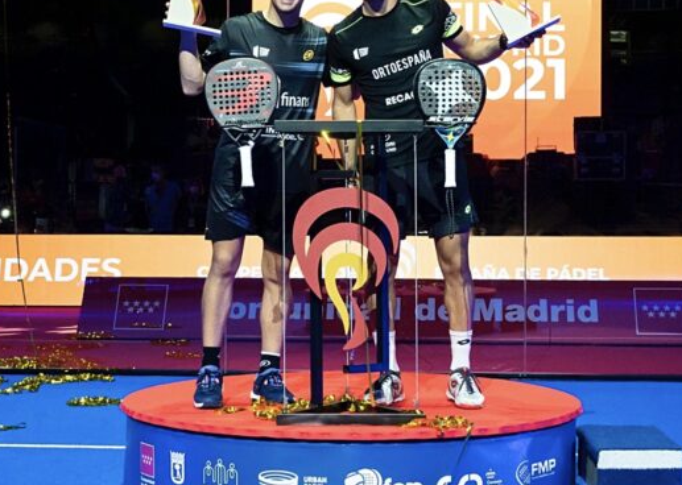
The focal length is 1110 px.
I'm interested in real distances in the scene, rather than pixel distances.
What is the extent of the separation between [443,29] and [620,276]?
12.1 ft

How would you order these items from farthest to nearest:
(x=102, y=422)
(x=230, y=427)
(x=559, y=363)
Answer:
(x=559, y=363) → (x=102, y=422) → (x=230, y=427)

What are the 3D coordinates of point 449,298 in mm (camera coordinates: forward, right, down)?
(3917, 384, 199)

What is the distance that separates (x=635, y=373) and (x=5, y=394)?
355cm

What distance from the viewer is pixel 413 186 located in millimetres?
3864

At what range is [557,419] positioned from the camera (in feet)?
11.5

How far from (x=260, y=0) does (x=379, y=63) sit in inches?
134

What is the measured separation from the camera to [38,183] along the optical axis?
793cm

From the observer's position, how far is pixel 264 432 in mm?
3236

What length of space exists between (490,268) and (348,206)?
12.0 feet

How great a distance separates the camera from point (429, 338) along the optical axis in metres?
7.01

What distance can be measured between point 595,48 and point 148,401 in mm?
4539

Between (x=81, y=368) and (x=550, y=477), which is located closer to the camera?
(x=550, y=477)

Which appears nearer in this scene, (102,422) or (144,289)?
(102,422)

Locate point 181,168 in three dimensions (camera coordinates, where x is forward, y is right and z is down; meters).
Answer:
(7.73, -1.11, -0.52)

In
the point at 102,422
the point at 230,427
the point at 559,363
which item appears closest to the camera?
the point at 230,427

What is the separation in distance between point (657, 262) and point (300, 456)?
4.53m

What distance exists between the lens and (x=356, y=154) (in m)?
3.45

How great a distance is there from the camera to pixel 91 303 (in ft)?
24.1

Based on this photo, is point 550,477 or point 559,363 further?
point 559,363

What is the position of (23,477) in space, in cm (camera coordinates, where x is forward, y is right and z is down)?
(399, -113, 83)

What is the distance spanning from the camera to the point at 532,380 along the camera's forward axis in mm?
6538

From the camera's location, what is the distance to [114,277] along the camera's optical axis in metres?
7.38
